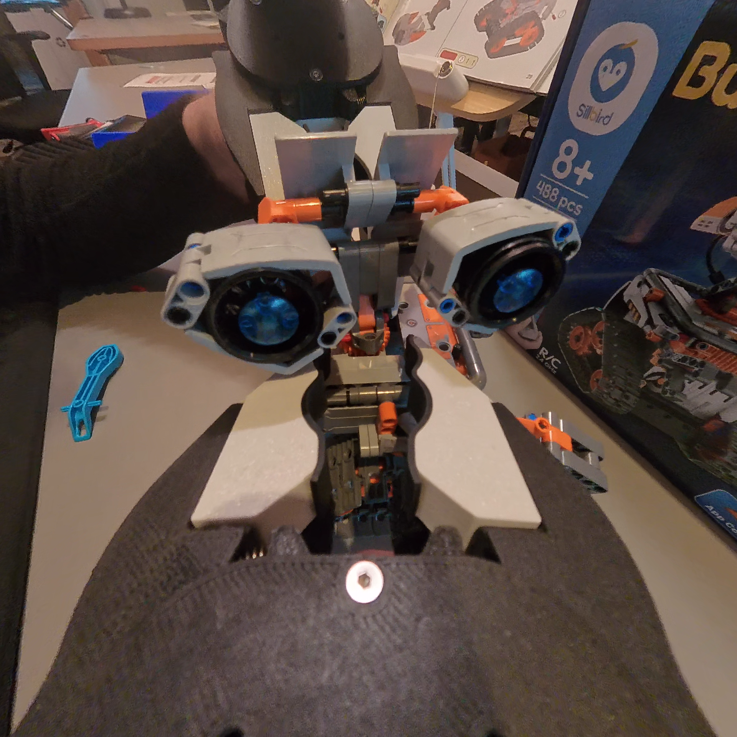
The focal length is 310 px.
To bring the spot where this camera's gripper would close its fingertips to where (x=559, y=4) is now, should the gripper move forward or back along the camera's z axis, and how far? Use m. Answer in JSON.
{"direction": "forward", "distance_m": 0.078}

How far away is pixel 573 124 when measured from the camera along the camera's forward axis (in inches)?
7.46

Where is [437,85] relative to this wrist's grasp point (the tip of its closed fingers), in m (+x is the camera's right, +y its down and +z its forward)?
(0.060, -0.234, 0.119)

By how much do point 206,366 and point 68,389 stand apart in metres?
0.118

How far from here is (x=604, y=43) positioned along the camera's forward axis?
16.2cm

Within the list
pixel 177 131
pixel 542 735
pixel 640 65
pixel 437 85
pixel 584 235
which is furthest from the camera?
pixel 437 85

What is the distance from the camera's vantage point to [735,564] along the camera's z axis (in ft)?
0.637

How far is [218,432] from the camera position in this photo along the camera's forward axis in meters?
0.082

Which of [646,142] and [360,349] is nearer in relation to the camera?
[360,349]

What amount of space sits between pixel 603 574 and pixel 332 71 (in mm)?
206

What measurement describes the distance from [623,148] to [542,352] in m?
0.156

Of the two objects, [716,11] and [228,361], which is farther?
[228,361]

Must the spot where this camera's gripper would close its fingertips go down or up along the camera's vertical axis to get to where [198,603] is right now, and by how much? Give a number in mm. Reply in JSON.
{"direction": "down", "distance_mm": 50}

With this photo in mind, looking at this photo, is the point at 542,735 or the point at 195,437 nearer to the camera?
the point at 542,735

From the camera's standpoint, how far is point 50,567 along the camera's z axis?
194 millimetres

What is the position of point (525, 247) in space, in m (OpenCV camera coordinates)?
(0.043, -0.034, 0.085)

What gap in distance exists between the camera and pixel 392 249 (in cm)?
10.6

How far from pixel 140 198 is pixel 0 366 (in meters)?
0.187

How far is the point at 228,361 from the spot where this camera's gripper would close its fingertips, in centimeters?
19.8

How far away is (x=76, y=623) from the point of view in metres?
0.048

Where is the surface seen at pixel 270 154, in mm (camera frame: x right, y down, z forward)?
(-45, -98, 142)

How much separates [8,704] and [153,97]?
735mm

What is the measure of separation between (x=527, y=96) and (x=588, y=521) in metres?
0.317

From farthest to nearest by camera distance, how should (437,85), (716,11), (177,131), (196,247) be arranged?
(437,85) > (177,131) > (716,11) > (196,247)

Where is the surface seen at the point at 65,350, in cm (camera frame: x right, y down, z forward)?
(-29.7, -1.8, 30.3)

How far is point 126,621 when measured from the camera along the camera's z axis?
1.89 inches

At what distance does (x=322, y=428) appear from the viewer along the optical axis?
0.431ft
